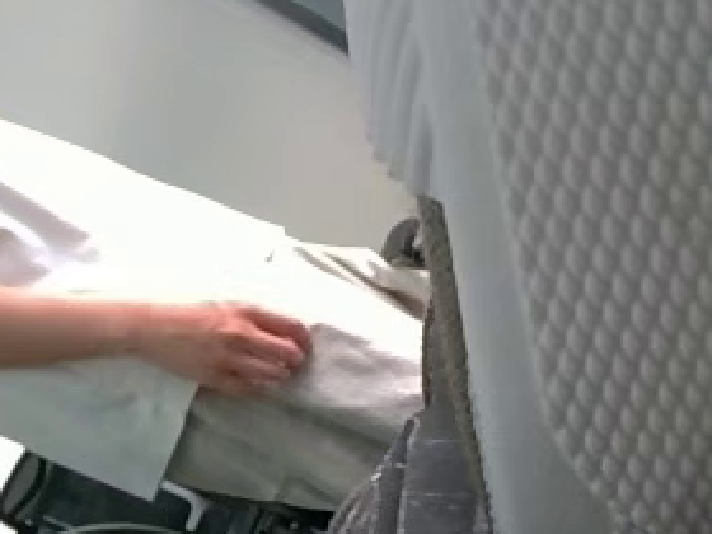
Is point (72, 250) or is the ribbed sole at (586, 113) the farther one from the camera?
point (72, 250)
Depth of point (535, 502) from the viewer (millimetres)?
62
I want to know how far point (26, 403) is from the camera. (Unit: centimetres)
99.2
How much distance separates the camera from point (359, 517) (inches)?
2.9
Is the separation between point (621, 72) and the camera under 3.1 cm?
no
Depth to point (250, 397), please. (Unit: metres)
0.972
